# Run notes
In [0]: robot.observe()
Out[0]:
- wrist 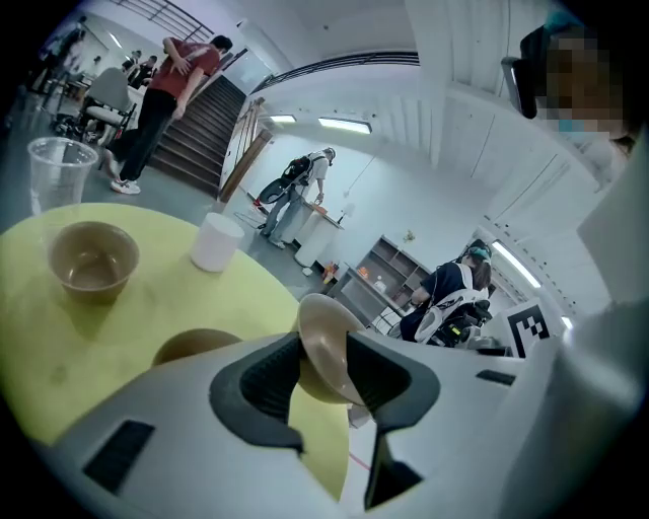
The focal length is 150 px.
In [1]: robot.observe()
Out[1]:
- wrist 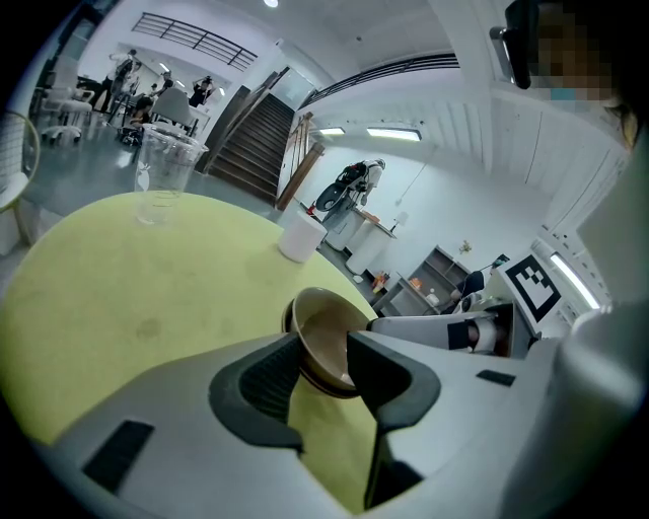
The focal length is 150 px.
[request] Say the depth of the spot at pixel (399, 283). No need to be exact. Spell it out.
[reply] One hundred sixty-six centimetres.
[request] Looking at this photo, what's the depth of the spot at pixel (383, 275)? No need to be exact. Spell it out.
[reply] Two hundred twelve centimetres.
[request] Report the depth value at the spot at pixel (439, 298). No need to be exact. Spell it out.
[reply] One hundred fifty-three centimetres.
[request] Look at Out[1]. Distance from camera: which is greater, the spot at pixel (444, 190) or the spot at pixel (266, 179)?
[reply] The spot at pixel (266, 179).
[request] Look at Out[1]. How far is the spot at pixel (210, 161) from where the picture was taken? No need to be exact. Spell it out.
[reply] One hundred sixty-five centimetres.
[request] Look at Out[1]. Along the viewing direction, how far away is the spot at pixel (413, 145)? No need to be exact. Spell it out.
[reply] Two hundred twenty-five centimetres.
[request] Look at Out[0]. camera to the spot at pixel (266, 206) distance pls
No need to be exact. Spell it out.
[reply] Three hundred thirty-five centimetres.
